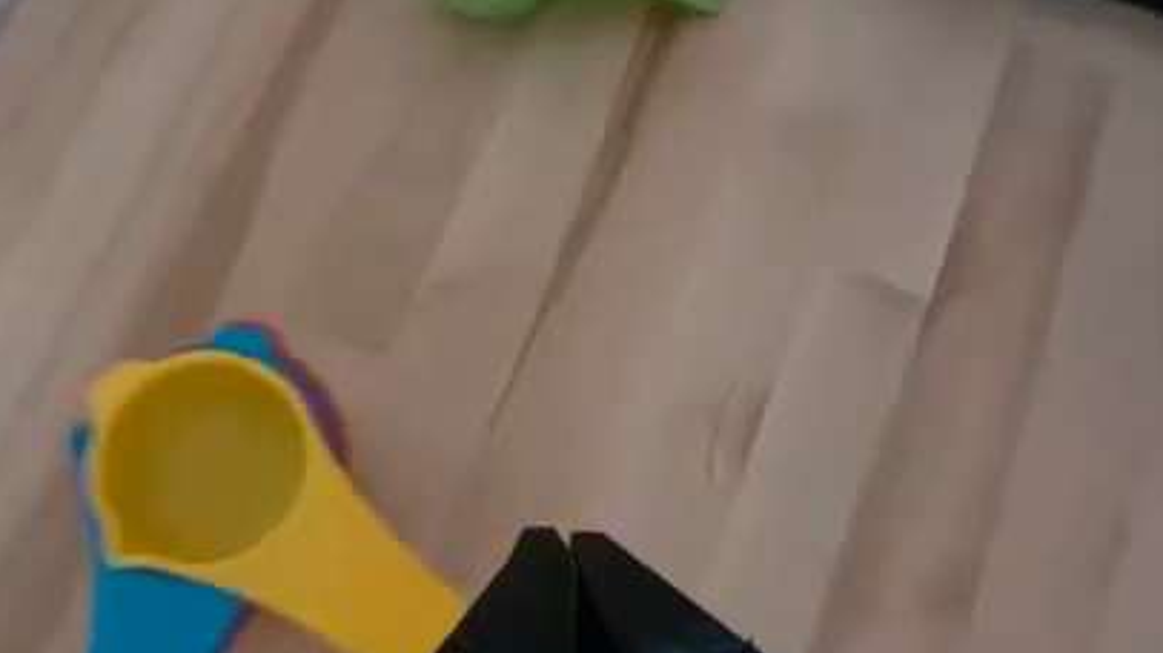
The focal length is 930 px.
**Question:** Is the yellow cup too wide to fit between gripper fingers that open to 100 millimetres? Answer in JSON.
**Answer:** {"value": false}

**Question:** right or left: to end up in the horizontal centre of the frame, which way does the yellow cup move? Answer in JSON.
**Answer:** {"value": "right"}

